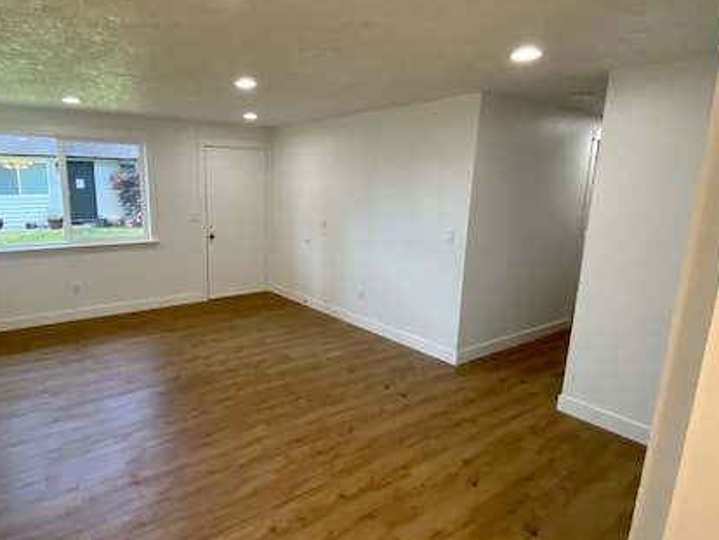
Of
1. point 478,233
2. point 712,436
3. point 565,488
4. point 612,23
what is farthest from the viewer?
point 478,233

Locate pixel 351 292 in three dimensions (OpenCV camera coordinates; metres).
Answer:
(-0.14, 0.25, 4.98)

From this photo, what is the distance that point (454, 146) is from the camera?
3.86 m

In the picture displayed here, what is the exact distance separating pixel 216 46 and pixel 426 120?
86.9 inches

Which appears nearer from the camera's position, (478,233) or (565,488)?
(565,488)

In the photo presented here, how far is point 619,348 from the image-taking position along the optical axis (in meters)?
3.22

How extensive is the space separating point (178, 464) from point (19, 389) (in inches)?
64.3

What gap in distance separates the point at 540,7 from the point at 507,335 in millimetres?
3143

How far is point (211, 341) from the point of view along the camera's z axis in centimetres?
422

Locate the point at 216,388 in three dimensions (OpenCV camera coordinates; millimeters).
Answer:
(-1114, 902, 3286)

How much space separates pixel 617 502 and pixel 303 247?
394 centimetres

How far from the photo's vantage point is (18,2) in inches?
63.6

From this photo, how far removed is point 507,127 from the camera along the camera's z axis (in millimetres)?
3915

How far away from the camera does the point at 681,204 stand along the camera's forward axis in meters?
2.90

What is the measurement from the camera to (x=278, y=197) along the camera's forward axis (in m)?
5.88

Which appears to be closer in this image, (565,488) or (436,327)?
(565,488)

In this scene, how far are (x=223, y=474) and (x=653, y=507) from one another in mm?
1850

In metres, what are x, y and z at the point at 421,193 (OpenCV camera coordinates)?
(0.50, -0.69, 4.16)

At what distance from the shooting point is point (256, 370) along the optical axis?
3650mm

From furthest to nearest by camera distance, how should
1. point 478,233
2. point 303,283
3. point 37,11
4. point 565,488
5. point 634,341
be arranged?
point 303,283 > point 478,233 > point 634,341 > point 565,488 > point 37,11

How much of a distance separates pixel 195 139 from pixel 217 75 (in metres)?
2.50

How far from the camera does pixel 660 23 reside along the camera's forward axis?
2213 mm

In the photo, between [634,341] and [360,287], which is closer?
[634,341]
